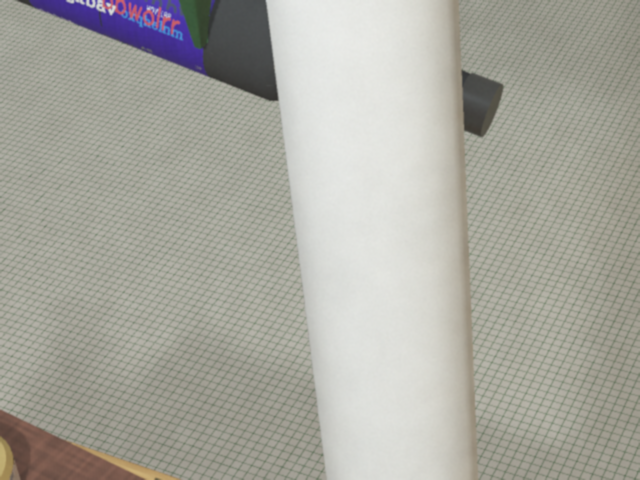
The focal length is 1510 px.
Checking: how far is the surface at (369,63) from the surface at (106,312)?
Around 207.5 cm.
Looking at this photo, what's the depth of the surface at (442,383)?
Around 54.2 cm.
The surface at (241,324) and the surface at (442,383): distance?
Around 190.9 cm.
